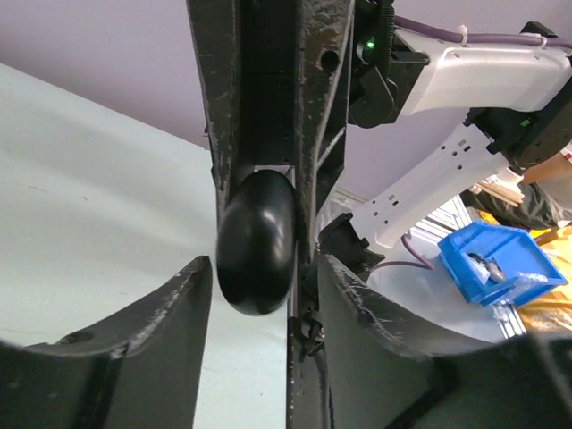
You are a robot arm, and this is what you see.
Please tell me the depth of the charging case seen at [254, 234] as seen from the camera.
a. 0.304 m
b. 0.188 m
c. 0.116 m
c. 0.116 m
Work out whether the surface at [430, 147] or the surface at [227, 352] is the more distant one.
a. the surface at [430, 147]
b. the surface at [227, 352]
a. the surface at [430, 147]
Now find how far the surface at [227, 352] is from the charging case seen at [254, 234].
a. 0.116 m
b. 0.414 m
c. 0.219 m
b. 0.414 m
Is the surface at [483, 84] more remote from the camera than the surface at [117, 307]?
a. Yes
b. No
b. No
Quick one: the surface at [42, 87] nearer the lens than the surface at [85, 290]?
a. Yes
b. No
b. No
